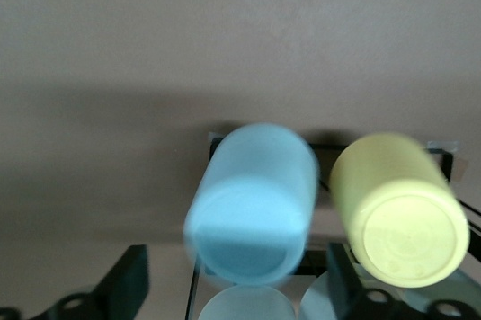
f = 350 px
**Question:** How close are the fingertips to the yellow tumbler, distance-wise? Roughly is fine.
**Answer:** About 80 mm

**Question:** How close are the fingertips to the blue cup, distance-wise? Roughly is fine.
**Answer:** About 26 mm

